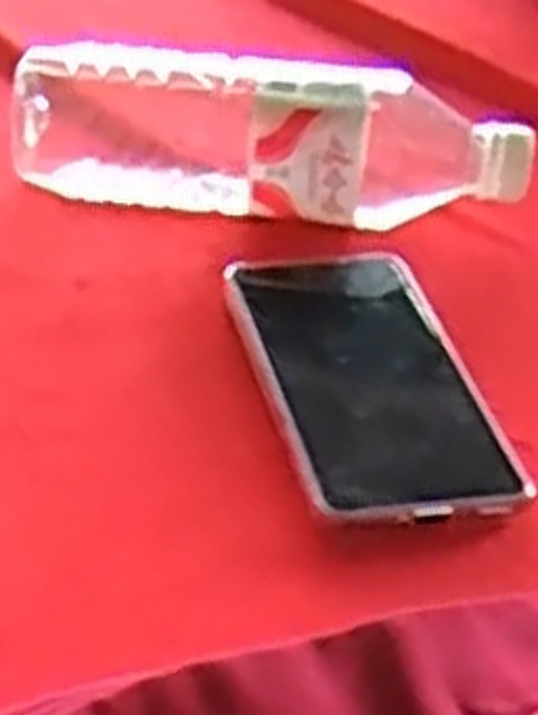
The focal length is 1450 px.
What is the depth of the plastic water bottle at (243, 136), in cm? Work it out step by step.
Edges: (13, 116), (533, 164)
True size ≈ 22.7 cm
Size in pixels = sqrt((533 - 13)^2 + (164 - 116)^2) = 522 px
Depth = focal length * true size / size in pixels = 1450 * 22.7 / 522 = 63.1 cm
